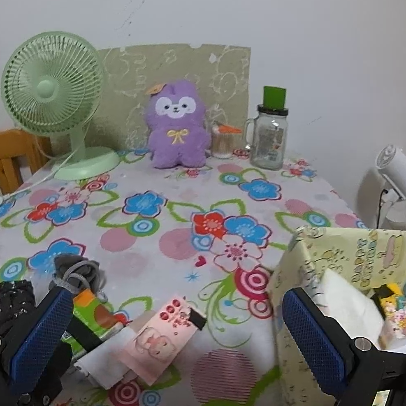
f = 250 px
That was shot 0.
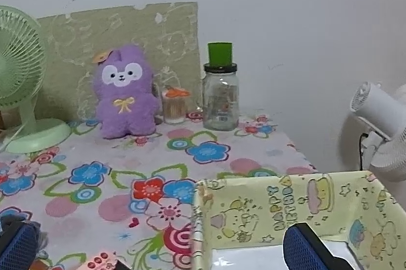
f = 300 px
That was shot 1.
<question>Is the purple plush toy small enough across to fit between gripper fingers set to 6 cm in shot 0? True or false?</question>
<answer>False.</answer>
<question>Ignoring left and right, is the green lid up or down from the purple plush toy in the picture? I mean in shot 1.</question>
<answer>Up.</answer>
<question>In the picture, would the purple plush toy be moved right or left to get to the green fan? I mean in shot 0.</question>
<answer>Left.</answer>
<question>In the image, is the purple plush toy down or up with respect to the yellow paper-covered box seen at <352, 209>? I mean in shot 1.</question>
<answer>Up.</answer>
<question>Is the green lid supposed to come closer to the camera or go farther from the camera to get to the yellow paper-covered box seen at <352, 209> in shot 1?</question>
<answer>Closer.</answer>
